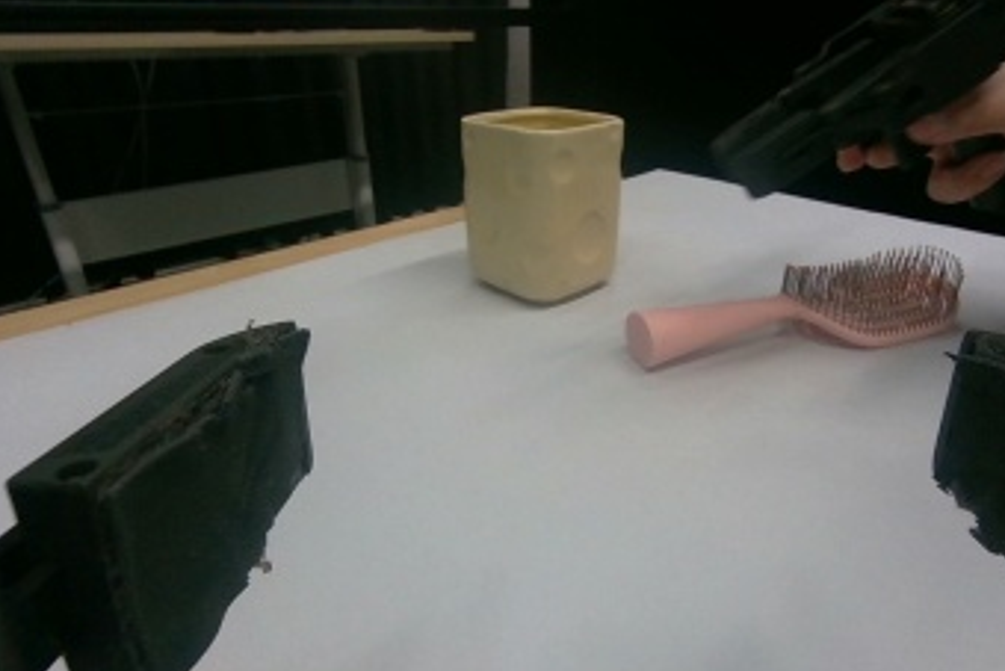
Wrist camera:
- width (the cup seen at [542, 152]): 3.9 in
